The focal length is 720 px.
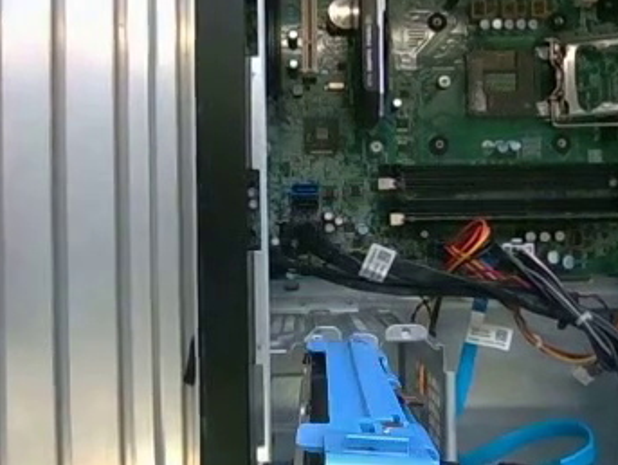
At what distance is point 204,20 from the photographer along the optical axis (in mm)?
271

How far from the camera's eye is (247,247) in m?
0.273

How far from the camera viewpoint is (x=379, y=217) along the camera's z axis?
43.0cm

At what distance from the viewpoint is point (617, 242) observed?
434mm

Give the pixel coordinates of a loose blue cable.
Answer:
(570,462)

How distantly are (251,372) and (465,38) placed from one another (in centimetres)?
26.0

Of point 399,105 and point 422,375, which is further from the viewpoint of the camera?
point 399,105

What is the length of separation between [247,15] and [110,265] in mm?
223

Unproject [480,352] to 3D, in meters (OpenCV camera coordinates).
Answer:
(0.107, 0.075, 0.449)

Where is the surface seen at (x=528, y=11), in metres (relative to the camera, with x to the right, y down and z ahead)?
(0.134, -0.134, 0.432)

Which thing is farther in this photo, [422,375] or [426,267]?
[426,267]

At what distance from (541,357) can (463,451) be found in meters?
0.076

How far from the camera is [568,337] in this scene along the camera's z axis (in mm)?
444

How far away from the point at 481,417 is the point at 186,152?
249 millimetres

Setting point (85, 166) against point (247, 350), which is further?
point (85, 166)

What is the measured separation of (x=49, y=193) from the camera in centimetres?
44.6

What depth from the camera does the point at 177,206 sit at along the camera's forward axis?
0.447 meters

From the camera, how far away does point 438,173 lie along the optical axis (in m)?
0.425
